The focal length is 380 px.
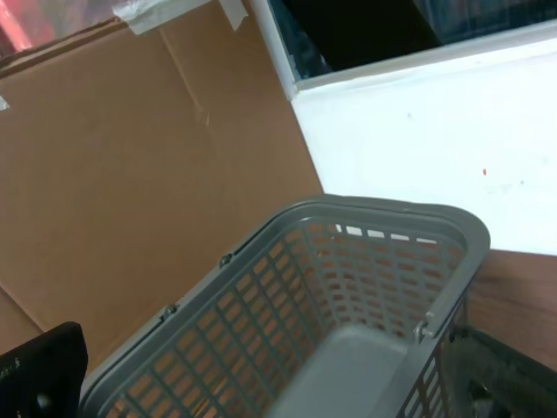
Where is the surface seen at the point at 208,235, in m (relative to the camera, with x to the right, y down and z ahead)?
(-0.123, 0.046, 0.655)

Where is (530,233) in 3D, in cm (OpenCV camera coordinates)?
(44.1, 4.4, 67.4)

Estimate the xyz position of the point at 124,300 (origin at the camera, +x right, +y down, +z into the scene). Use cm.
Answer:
(-22.9, 13.5, 54.9)

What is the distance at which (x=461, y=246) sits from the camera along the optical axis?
394 millimetres

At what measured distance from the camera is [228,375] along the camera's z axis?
505 millimetres

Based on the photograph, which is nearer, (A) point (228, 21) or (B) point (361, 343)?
(B) point (361, 343)

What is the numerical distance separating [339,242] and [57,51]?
0.458 metres

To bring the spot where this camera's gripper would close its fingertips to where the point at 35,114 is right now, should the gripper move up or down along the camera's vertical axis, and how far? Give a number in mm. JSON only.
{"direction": "up", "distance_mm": 152}

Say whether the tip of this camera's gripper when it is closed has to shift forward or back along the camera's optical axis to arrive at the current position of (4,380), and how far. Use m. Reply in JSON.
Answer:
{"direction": "back", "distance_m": 0.031}

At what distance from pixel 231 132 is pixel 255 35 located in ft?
0.655

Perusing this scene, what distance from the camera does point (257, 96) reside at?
2.379 ft

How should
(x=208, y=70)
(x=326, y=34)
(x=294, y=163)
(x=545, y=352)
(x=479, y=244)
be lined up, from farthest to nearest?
(x=294, y=163), (x=326, y=34), (x=208, y=70), (x=545, y=352), (x=479, y=244)

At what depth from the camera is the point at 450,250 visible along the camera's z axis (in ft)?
1.378

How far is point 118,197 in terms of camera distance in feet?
1.754

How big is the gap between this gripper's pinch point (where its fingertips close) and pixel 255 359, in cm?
48.0

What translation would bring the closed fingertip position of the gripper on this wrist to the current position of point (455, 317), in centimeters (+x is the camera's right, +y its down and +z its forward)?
(15.5, 5.8, 23.0)

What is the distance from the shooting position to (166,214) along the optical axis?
593mm

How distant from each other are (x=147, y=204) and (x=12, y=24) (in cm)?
28.1

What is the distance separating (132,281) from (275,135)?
0.396 m

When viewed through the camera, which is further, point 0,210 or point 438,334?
point 0,210

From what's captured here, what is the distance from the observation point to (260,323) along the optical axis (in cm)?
54.4

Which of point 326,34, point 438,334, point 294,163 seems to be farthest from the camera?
point 294,163

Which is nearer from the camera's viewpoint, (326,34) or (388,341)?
(388,341)

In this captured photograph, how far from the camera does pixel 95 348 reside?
0.521 meters

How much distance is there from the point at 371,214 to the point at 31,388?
454 millimetres

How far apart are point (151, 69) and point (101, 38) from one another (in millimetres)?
79

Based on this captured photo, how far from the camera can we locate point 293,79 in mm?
790
